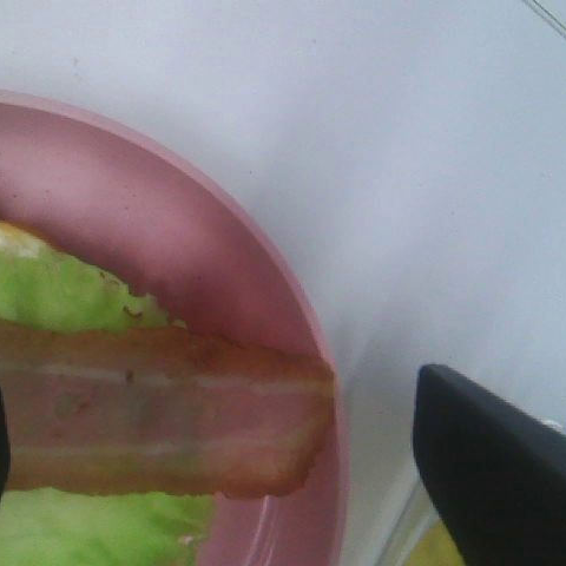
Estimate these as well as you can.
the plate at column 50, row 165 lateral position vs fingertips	4 cm to the left.
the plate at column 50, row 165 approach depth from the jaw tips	7 cm.
